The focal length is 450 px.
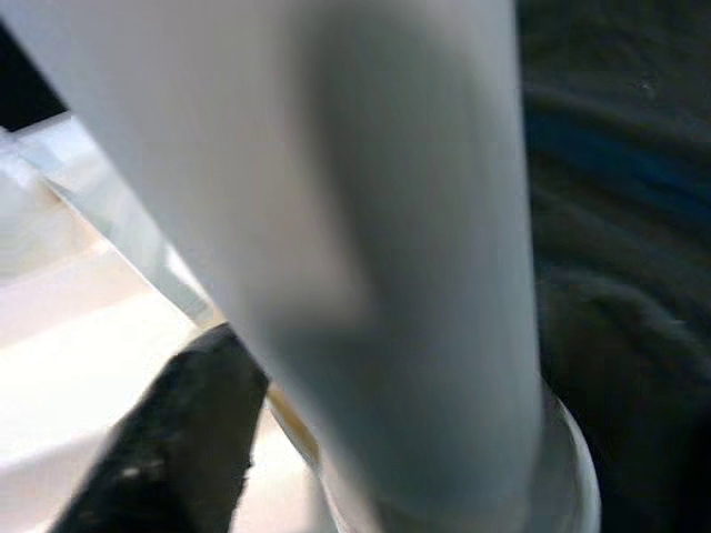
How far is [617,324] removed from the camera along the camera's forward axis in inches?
2.67

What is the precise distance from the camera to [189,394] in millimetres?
66

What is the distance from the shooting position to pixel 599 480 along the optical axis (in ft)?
0.235

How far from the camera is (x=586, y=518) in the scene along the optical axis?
7.0 cm

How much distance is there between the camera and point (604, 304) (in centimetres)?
7.1

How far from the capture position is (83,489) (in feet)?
0.195

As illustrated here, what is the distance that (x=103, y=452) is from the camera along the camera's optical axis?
0.061 metres

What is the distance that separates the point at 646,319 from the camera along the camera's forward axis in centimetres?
6.7

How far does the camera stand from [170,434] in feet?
0.207

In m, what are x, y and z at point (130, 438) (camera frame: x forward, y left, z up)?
(0.059, 0.030, -0.023)
